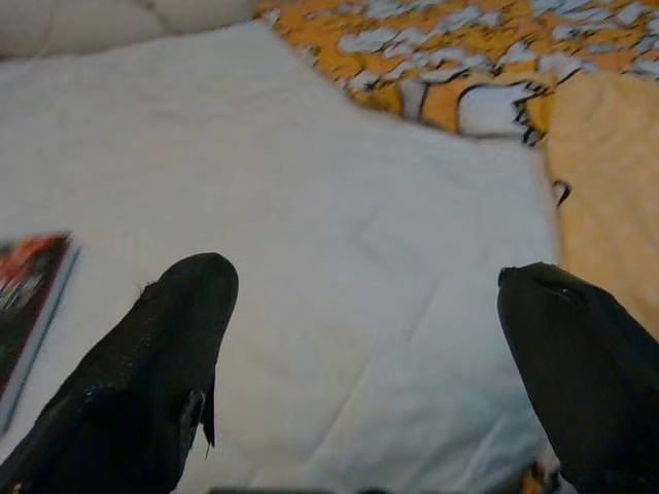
Operator: Distance of the spot at (311, 168) from the lens?
Robot: 53.4 cm
Operator: Depth difference? the spot at (371, 146) vs. the spot at (455, 239).
Robot: 14.6 cm
Operator: Measured from the camera, is the spot at (427, 97) farther than the spot at (361, 288)? (Y/N)
Robot: Y
Operator: Tell which is farther away: the spot at (331, 142) or the spot at (429, 176).
Robot: the spot at (331, 142)
Operator: what's the real distance the spot at (371, 146) to the spot at (455, 239)
Robot: 20.7 cm
